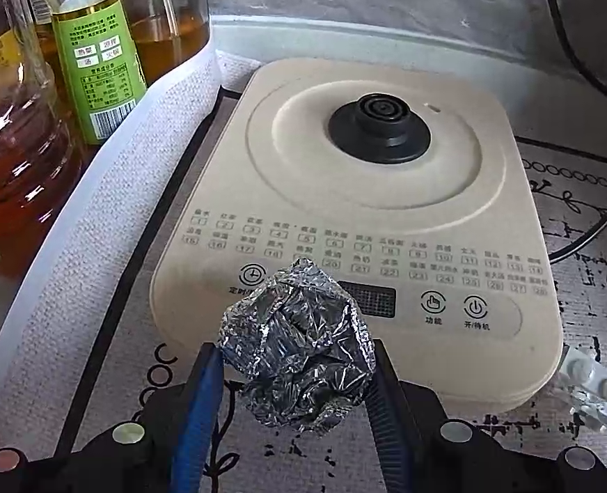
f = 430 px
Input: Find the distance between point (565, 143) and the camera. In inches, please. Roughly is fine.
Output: ~11 inches
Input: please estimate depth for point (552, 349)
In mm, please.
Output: ~146 millimeters
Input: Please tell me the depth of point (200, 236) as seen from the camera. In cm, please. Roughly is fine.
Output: ~18 centimeters
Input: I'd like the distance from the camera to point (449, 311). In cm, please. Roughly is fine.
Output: ~16 centimeters
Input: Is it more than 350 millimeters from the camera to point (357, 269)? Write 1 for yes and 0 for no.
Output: 0
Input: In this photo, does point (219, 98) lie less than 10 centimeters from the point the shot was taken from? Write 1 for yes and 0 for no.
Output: 0
